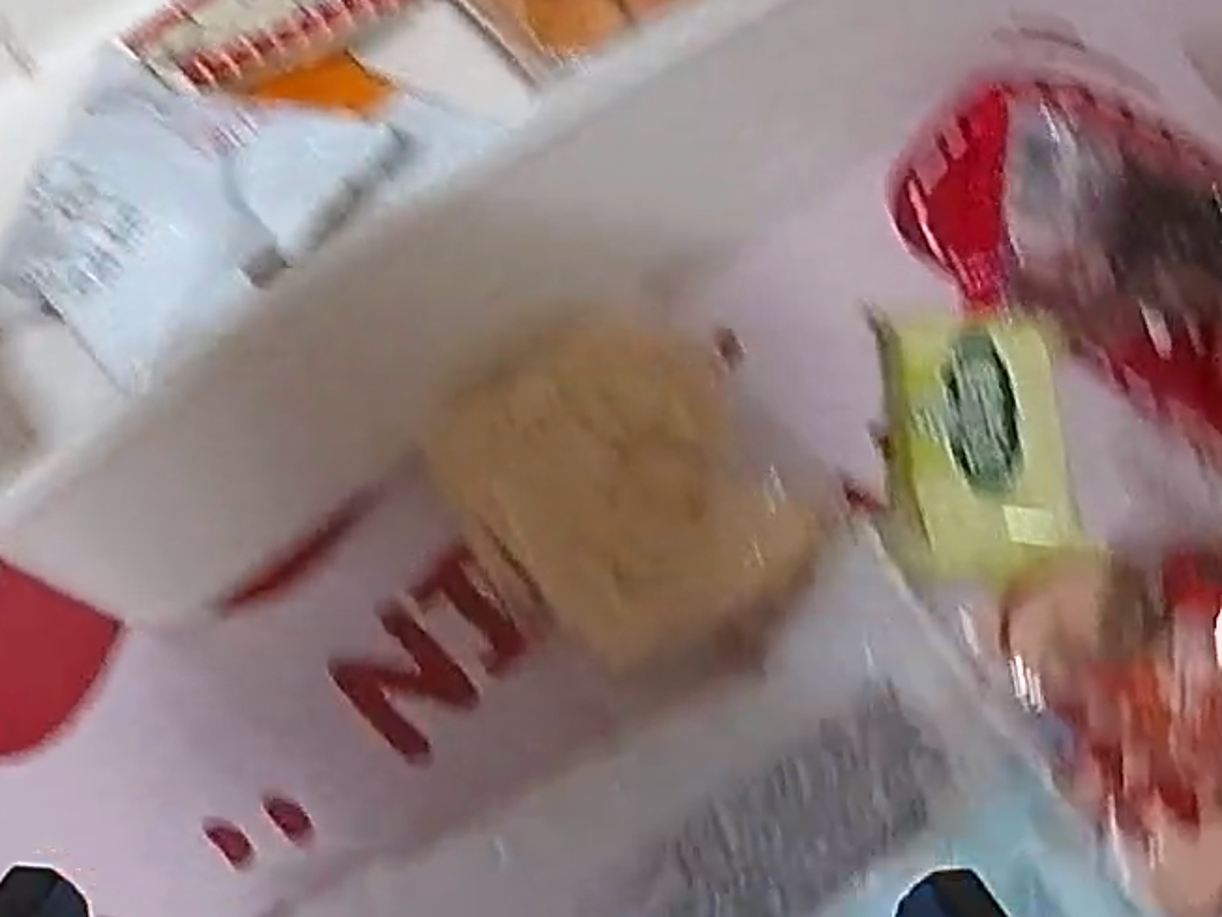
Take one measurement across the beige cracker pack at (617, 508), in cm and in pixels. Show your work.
Actual span ~ 6.0 cm
Edge pixels: (528, 586), (741, 402)
Apparent span = sqrt((741 - 528)**2 + (586 - 402)**2) = 281 px
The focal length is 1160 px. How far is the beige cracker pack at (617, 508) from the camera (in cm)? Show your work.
Depth = focal length * actual span / apparent span = 1160 * 6.0 / 281 = 24.8 cm
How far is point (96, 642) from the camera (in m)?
0.276
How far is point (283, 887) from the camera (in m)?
0.244
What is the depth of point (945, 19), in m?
0.252
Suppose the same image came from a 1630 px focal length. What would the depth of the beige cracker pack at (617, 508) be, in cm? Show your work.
Depth = focal length * actual span / apparent span = 1630 * 6.0 / 281 = 34.8 cm
